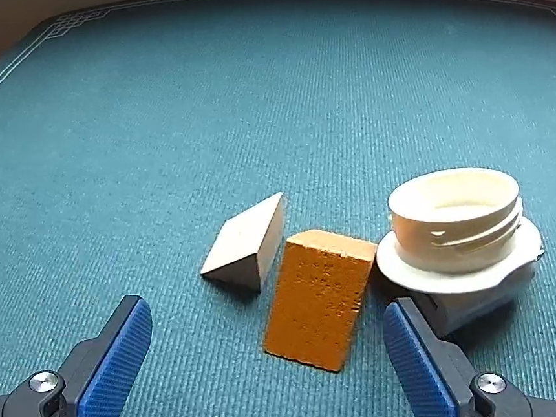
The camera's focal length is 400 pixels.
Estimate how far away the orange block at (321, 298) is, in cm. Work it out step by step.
Physical span ~ 2.9 cm
Endpoints: (277, 286), (359, 309)
Span in the image = sqrt((359 - 277)**2 + (309 - 286)**2) = 85 px
Depth = focal length * physical span / span in the image = 400 * 2.9 / 85 = 13.6 cm
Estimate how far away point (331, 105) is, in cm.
24.0
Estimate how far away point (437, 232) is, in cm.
12.1
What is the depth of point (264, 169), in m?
0.205
